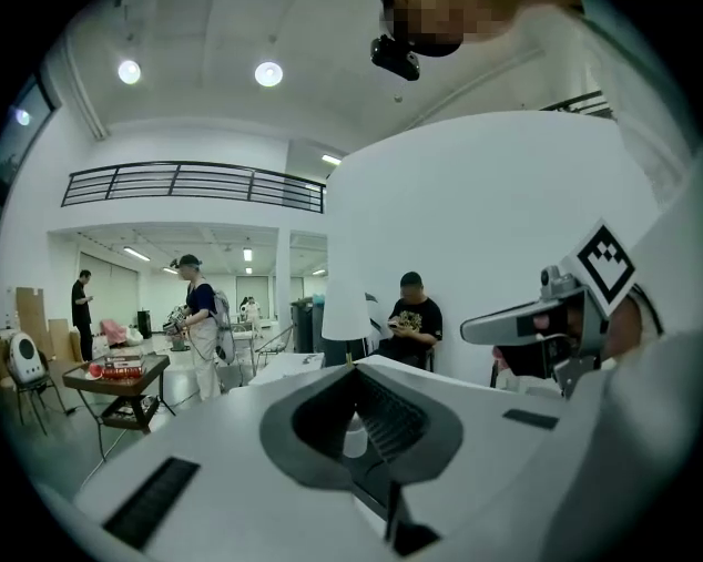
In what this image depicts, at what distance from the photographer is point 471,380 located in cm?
110.3

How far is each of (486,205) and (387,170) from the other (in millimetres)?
1436

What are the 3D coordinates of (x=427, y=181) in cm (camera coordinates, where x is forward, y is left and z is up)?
(151.3, -80.6, 105.4)

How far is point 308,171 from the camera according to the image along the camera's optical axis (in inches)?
176.67

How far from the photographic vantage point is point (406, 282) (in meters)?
1.363

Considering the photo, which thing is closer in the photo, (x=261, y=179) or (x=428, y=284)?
(x=428, y=284)

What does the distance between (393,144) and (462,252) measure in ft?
5.954

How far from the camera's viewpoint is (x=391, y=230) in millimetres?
1940

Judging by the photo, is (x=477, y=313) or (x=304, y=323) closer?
(x=477, y=313)

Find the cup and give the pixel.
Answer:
(355,437)

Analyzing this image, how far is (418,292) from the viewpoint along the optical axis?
4.442 ft

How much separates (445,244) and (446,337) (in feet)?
2.774

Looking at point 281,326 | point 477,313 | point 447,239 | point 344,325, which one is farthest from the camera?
point 281,326

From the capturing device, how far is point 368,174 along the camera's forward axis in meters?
2.339

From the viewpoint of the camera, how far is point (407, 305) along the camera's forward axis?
4.862 feet

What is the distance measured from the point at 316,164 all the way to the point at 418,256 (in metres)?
4.905

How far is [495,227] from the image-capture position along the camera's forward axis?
3.378 feet

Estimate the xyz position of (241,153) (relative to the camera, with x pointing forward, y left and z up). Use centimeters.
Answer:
(289.9, 260.6, 302.0)
